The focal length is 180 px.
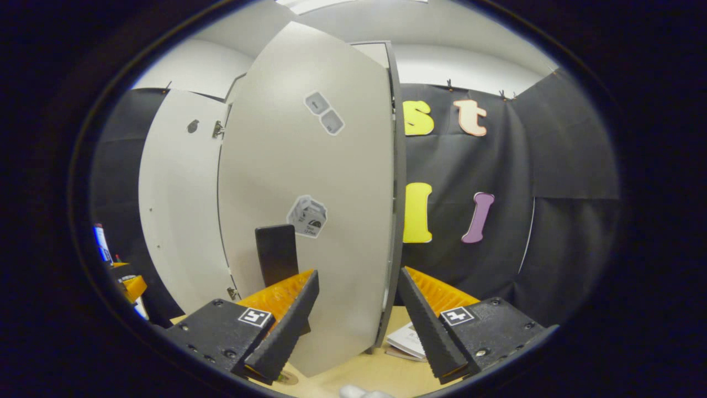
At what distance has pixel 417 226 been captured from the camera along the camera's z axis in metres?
0.757

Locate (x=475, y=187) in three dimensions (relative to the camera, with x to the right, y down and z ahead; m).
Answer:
(0.573, -0.083, 0.683)

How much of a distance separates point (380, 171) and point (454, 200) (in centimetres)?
62.2

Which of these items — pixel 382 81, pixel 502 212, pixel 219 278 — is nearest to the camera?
pixel 382 81

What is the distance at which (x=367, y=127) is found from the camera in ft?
0.843

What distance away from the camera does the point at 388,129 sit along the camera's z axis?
0.844 ft

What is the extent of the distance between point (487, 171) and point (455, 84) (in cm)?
60.6

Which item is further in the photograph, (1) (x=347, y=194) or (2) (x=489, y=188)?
(2) (x=489, y=188)

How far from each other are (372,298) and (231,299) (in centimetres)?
50.2

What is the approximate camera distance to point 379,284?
28.2cm

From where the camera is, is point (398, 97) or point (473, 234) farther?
point (473, 234)

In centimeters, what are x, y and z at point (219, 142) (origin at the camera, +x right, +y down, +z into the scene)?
(-39.7, -20.4, 37.7)

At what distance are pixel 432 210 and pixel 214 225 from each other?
33.35 inches

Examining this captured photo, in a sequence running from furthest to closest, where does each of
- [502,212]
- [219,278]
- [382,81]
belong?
[502,212], [219,278], [382,81]

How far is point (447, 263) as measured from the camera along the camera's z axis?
0.751 m

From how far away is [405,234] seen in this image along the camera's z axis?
2.530 feet

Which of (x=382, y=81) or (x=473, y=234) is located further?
(x=473, y=234)

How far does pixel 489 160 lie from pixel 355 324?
913 mm

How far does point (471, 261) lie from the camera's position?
0.717 meters

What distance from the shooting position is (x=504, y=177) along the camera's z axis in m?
0.622

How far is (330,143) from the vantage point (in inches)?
10.27

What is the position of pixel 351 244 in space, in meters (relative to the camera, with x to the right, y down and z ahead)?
(-0.004, 0.075, 0.274)

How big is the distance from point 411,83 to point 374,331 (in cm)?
123.4
